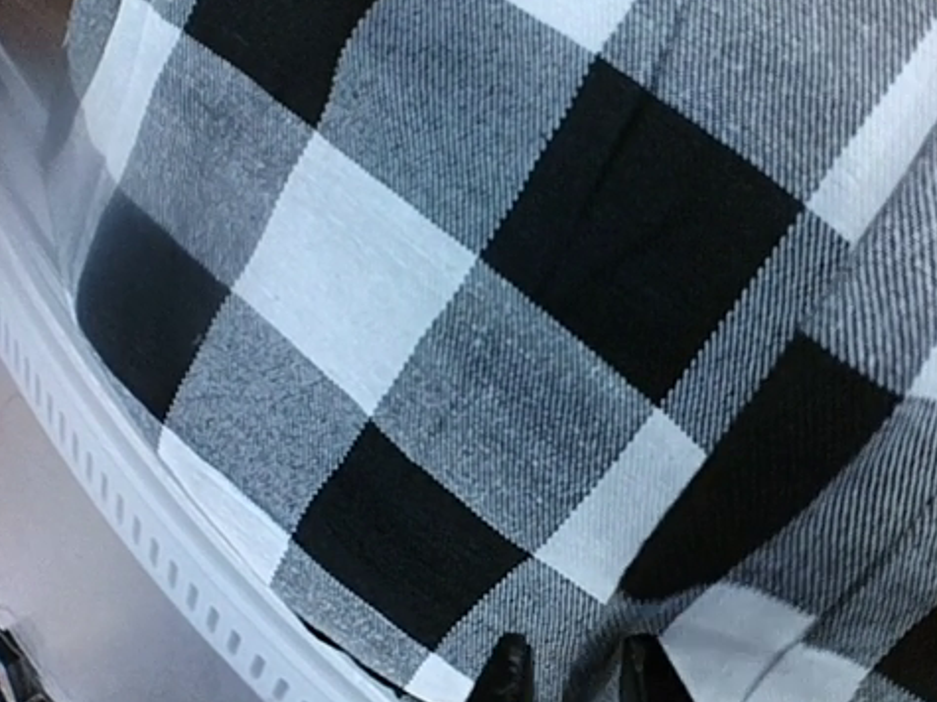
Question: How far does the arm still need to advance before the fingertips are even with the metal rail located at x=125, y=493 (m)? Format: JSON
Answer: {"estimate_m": 0.091}

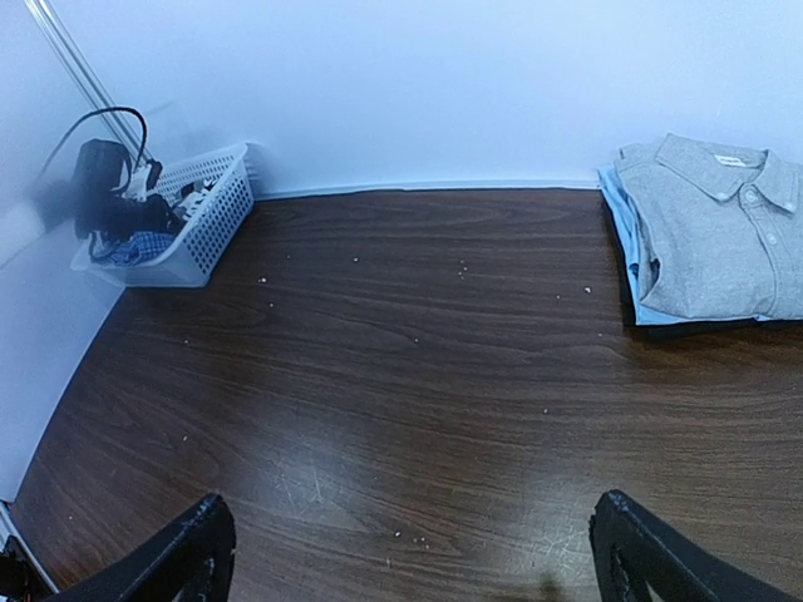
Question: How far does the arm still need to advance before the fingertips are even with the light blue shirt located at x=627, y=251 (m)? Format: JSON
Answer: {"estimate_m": 0.298}

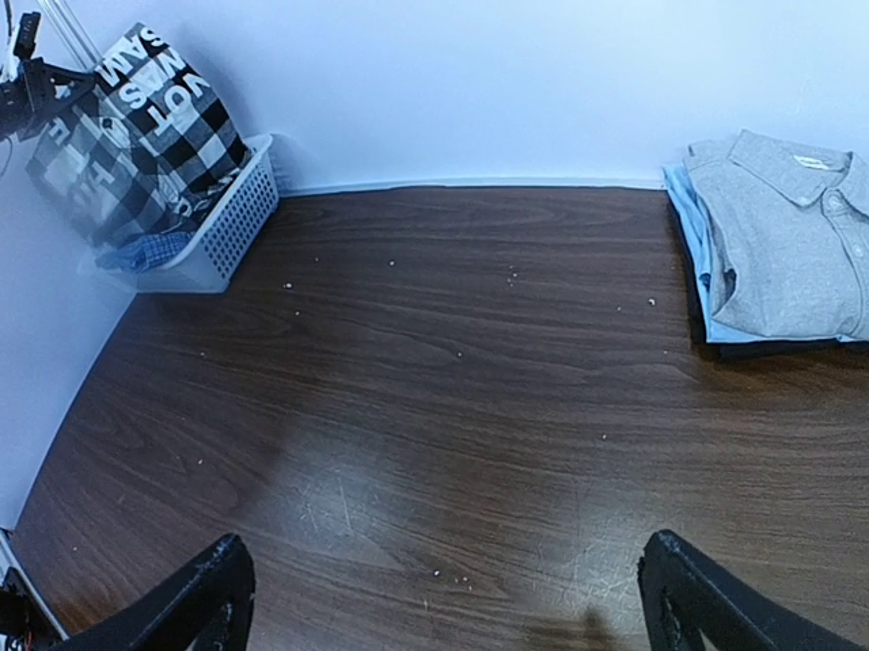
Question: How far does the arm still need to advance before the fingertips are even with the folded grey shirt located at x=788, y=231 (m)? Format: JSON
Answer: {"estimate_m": 0.229}

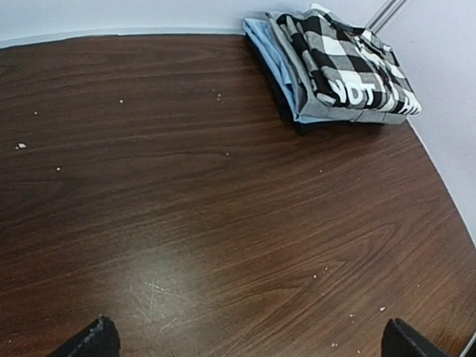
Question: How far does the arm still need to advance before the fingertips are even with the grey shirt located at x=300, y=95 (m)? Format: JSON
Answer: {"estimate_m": 0.403}

